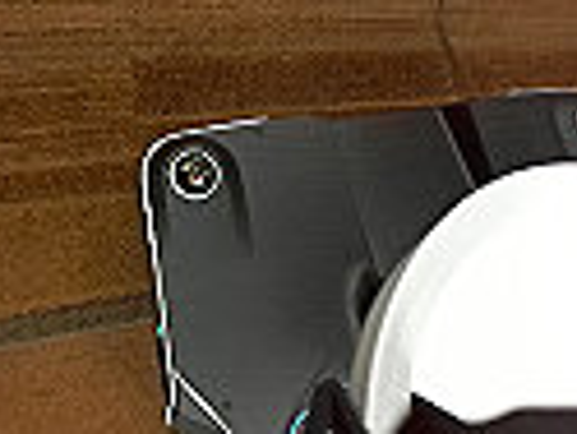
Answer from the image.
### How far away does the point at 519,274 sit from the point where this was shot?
About 136 mm

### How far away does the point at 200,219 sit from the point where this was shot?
About 438 mm

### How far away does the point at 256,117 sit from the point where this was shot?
About 766 mm

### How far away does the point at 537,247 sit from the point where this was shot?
About 135 mm

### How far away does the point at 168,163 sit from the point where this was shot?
About 443 mm

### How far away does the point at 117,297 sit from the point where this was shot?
About 666 mm

